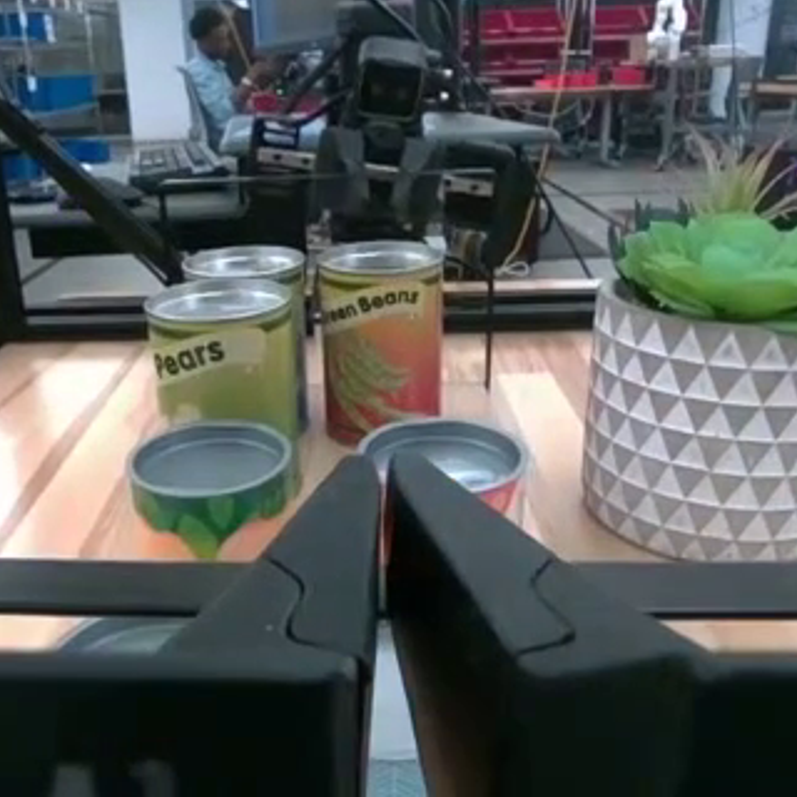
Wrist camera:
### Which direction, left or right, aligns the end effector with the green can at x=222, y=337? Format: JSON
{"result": "left"}

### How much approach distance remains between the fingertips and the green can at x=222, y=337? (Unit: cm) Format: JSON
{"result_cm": 24.2}

